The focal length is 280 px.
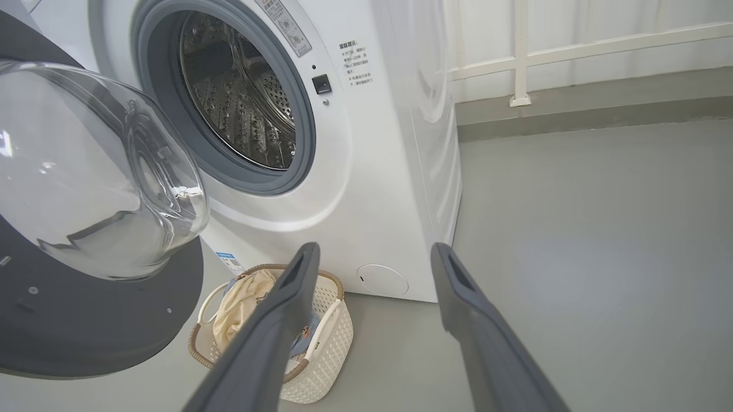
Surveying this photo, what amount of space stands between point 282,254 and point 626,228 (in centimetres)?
70.4

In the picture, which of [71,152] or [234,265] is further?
[234,265]

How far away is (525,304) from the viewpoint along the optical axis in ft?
1.611

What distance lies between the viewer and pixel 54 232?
0.226 metres

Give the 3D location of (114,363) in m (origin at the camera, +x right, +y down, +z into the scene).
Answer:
(-0.237, 0.148, 0.252)

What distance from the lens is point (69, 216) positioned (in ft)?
0.769

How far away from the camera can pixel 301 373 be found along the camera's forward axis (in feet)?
1.254

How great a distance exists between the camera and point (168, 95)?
46.6cm

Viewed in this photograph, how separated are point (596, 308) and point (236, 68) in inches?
33.40

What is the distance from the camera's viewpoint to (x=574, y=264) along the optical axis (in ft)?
1.723

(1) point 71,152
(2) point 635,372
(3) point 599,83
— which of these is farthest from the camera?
(3) point 599,83

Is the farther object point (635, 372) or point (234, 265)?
point (234, 265)

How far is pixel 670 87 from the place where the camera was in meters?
0.797

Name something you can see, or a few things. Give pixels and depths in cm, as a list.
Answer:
- low kerb (596, 103): 85.0 cm
- white railing (520, 51): 86.1 cm

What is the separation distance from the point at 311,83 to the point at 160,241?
251 mm

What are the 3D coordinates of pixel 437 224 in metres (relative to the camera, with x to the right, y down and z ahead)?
(0.123, 0.032, 0.491)

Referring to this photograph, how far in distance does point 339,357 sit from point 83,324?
0.343m

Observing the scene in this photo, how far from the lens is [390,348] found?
50.2 cm
